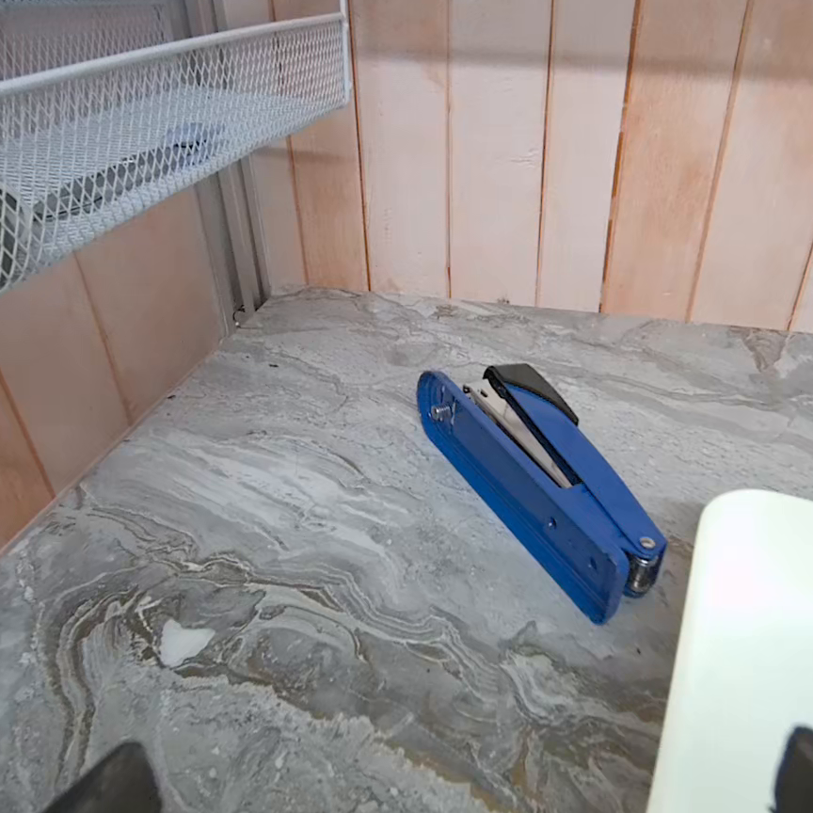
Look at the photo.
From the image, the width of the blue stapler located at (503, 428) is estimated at fifty-two millimetres.
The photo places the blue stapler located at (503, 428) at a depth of three hundred four millimetres.
